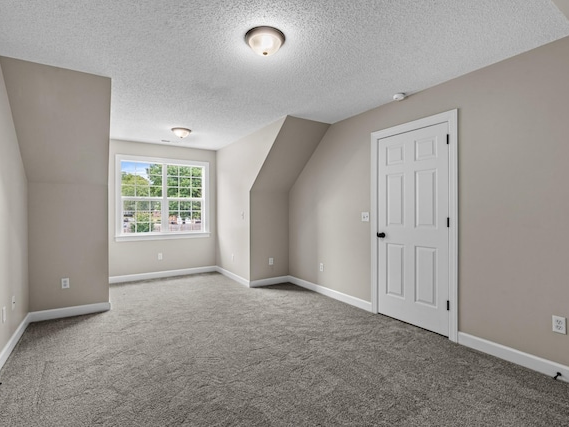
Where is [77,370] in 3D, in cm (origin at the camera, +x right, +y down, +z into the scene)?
(-164, 124, 245)

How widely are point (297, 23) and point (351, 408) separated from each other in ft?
8.33

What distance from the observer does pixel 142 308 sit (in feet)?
12.9

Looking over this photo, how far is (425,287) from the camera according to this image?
3.30m

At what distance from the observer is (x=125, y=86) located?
10.1ft

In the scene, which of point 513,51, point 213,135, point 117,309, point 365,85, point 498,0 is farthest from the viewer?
point 213,135

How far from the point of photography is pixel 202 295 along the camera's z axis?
4.55 m

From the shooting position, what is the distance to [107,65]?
265 cm

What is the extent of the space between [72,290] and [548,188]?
4.84 meters

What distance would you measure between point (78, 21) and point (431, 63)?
105 inches

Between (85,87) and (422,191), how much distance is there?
11.4 ft

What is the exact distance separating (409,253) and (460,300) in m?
0.68

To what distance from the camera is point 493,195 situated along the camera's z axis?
2.74 m

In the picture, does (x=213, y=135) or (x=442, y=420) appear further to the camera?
(x=213, y=135)

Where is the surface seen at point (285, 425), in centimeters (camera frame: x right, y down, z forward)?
(1, 125, 185)

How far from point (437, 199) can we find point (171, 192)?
4.60 m

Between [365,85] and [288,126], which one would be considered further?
[288,126]

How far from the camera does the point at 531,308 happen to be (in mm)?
2508

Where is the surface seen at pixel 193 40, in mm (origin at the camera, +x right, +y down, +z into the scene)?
(-665, -1262, 2270)

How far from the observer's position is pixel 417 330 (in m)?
3.28

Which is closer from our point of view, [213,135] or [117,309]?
[117,309]

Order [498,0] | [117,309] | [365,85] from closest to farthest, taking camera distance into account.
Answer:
[498,0], [365,85], [117,309]

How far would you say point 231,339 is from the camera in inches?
120
